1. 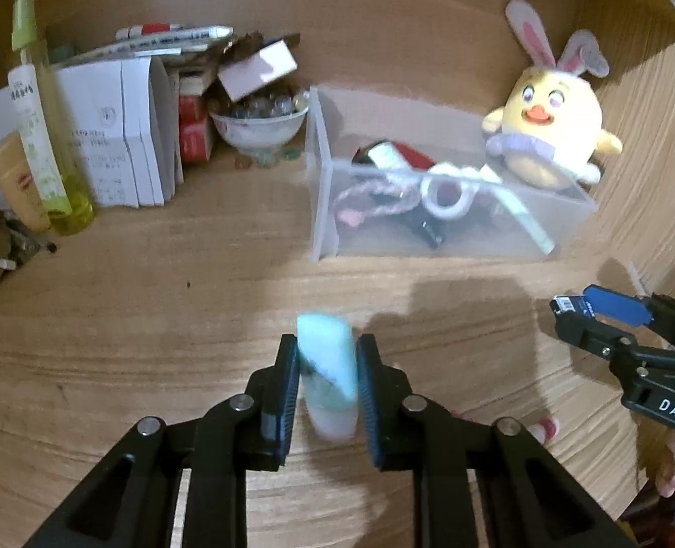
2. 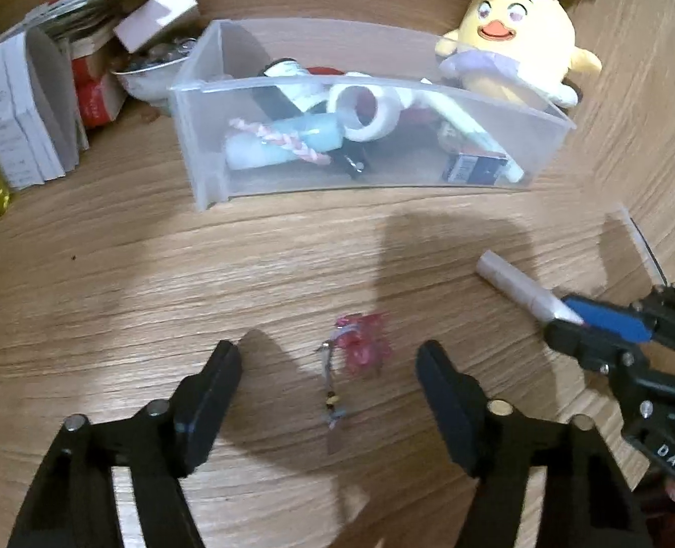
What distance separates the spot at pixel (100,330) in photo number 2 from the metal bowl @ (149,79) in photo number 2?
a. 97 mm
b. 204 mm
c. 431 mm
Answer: b
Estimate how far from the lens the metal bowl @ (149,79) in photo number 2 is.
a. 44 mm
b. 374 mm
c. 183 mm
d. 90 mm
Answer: c
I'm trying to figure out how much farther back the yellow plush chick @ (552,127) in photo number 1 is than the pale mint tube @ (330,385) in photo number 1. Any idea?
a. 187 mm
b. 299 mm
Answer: a
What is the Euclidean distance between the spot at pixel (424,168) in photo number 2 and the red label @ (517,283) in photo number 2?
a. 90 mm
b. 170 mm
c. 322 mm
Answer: a
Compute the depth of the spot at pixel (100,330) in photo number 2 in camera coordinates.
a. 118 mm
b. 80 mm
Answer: a
